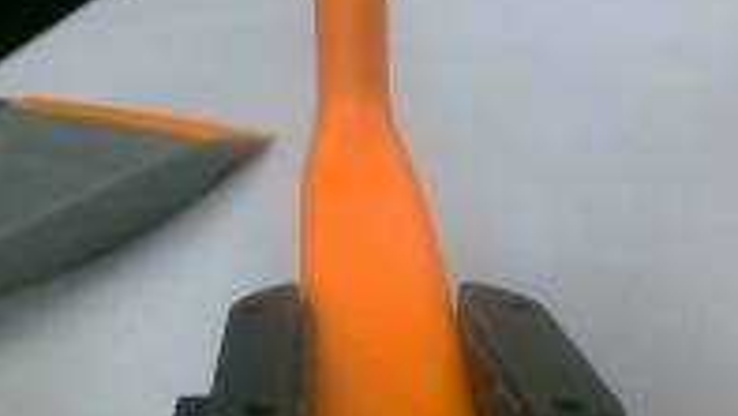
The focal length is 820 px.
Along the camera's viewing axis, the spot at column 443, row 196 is 10.0 in out.
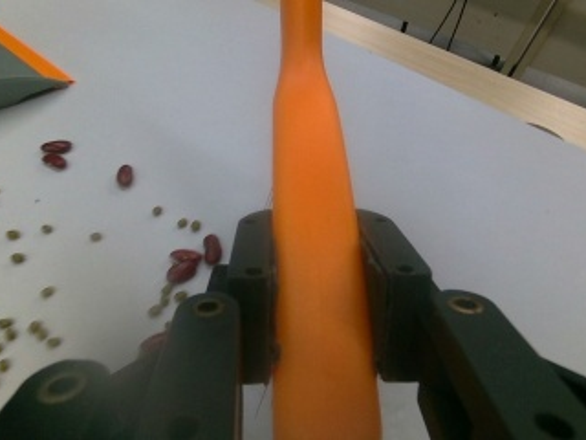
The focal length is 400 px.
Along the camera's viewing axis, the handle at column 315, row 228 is 3.2 in out.
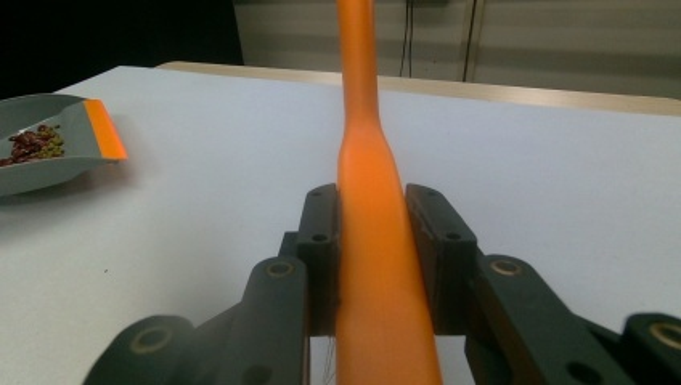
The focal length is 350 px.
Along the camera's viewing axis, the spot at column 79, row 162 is 11.3 in out.
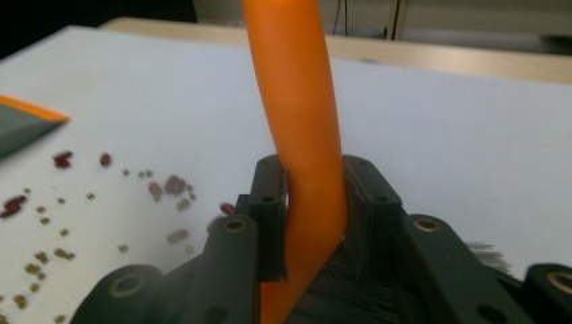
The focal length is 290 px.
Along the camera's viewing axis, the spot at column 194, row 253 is 7.8 in out.
